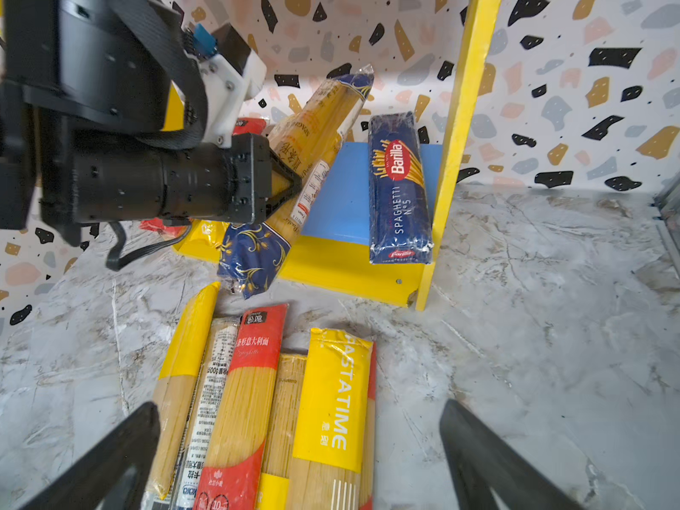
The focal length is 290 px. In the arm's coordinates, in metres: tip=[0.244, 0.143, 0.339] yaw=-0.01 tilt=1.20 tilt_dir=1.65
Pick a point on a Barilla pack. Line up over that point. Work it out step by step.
Barilla pack: at (397, 185)
Going straight down, the gripper lands at: (354, 485)
Offset right in the image ≈ 0.096 m
Offset up in the image ≈ 0.260 m
Image right, in the arm's axes = (cos(yaw), sin(yaw)) = (cos(-0.01), sin(-0.01)) = (1.000, -0.010)
Image up, in the arm's axes = (-sin(yaw), cos(yaw)) = (0.010, 1.000)
Move = offset right × image right + offset up × image up = 0.096 × (1.000, -0.010) + 0.260 × (0.010, 1.000) = (0.099, 0.259) m
Target = tip + move = (0.244, 0.143) + (0.099, 0.259) = (0.343, 0.402) m
Distance to move = √(0.099² + 0.259²) = 0.277 m
Lined up before the move (within 0.02 m)? 0.277 ≥ 0.02, so no
